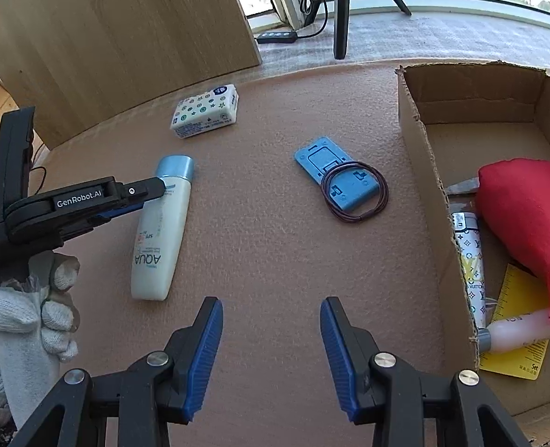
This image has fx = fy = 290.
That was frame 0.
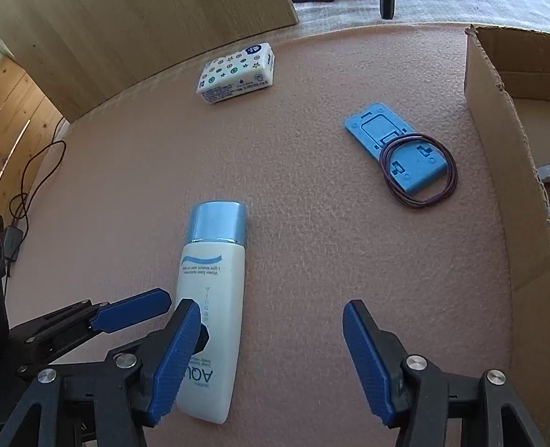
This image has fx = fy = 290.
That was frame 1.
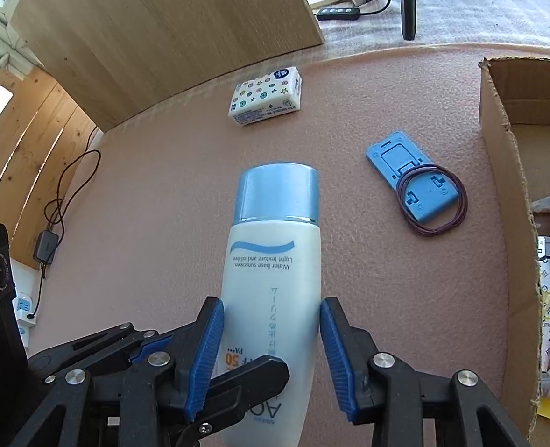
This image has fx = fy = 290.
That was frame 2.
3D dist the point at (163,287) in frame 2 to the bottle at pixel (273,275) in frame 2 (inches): 7.7
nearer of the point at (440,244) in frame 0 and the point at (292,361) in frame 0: point at (440,244) in frame 0
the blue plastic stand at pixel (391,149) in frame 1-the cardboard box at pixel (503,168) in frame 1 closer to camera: cardboard box
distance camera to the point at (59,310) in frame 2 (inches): 14.7
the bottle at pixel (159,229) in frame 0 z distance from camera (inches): 9.0
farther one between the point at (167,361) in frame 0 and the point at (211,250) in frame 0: point at (211,250) in frame 0
